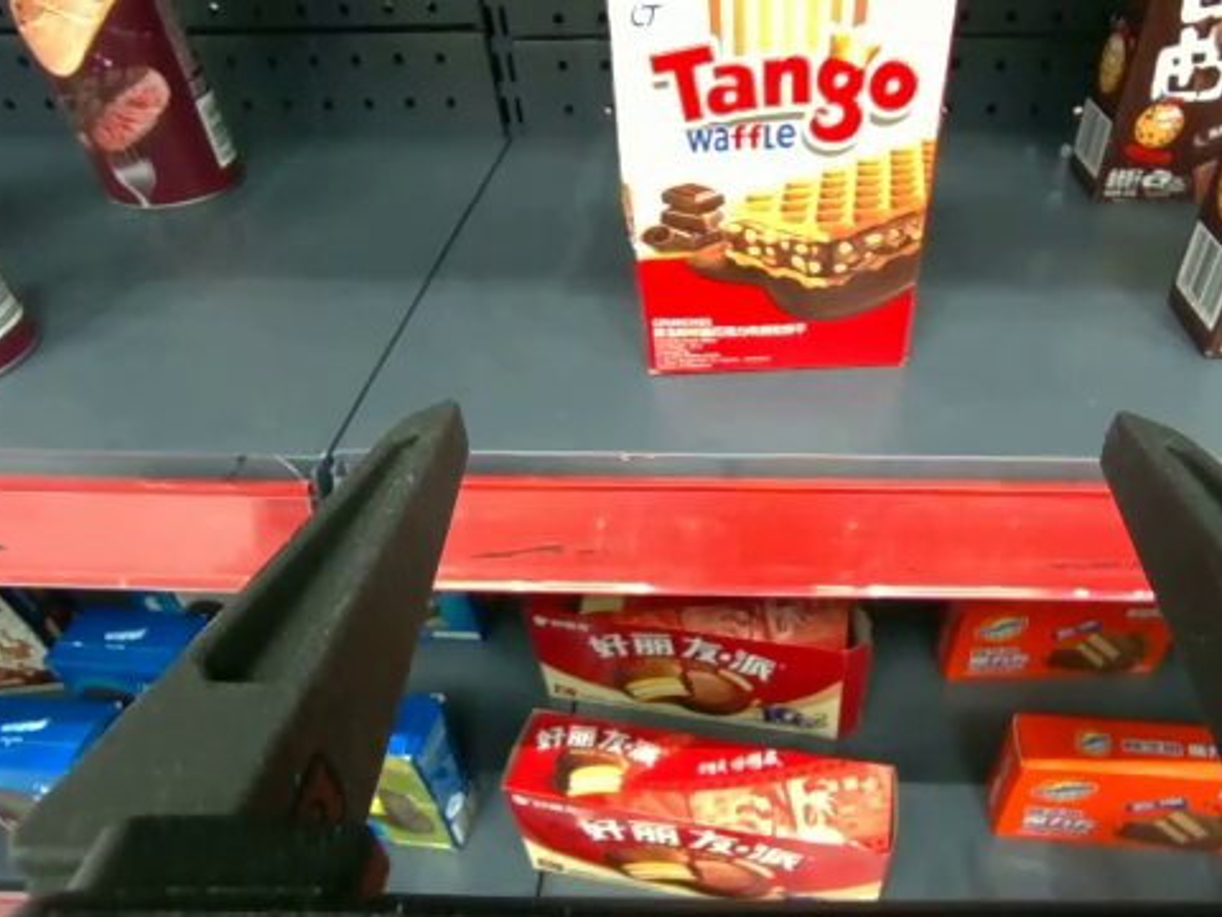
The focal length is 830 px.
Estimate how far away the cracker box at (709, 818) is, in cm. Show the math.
Actual size ≈ 24.4 cm
Opposite edges: (504, 786), (891, 847)
Size in pixels = sqrt((891 - 504)^2 + (847 - 786)^2) = 392 px
Distance from the camera = focal length * actual size / size in pixels = 830 * 24.4 / 392 = 51.7 cm
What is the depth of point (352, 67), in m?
0.48
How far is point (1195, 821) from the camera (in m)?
0.56
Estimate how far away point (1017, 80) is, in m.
0.51
